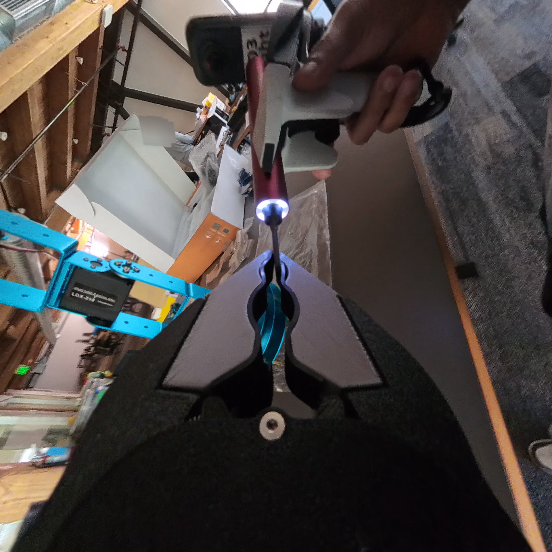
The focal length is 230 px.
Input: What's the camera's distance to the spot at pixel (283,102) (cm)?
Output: 13.5 centimeters from the camera.
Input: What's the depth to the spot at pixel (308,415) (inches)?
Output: It's about 9.3 inches away.
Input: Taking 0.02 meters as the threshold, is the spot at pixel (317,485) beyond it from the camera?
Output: yep
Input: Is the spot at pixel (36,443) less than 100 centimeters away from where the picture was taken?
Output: nope
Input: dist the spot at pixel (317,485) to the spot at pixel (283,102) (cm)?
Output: I get 16.8 centimeters.
